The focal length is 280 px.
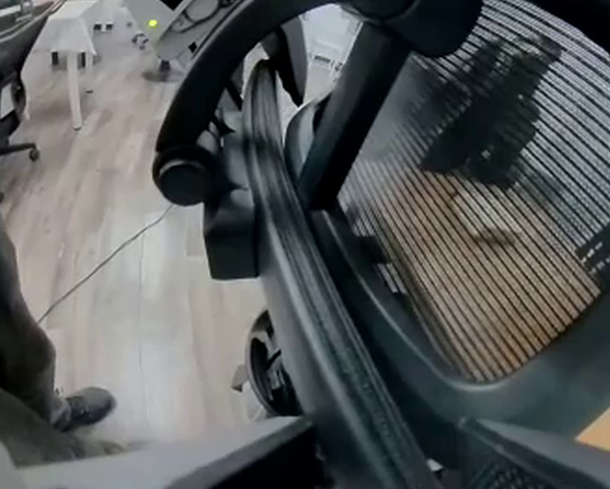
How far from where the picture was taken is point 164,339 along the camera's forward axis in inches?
41.56

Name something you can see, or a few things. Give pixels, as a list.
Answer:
- mesh (516,186)

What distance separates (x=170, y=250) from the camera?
1.335 metres

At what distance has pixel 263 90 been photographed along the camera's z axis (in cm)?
28.1

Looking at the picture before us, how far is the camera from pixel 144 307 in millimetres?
1122

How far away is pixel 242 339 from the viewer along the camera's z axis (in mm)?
1135

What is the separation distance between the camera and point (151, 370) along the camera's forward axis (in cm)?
96.6

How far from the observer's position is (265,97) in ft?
0.938

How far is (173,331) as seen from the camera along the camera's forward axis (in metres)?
1.086

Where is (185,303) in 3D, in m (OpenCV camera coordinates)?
(-0.508, 0.235, 1.176)

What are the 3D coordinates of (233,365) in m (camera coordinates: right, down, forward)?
(-0.293, 0.454, 1.051)
